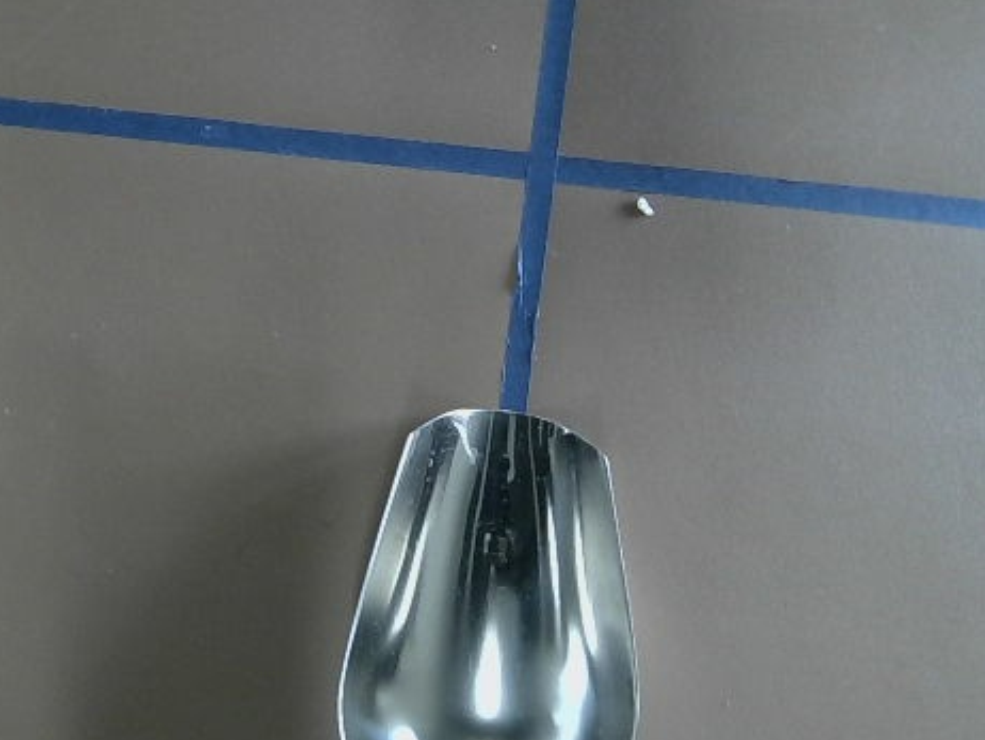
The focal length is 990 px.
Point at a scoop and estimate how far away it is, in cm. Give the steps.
Position in the image: (487, 698)
Edges: (342, 677), (634, 677)
Span in pixels = 634 − 342 = 292 px
Actual span ≈ 10.1 cm
Distance = focal length × actual span ÷ span in pixels = 990 × 10.1 ÷ 292 = 34.2 cm
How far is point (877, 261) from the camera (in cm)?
35.5
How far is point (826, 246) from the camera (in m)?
0.355
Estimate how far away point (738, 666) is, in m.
0.356
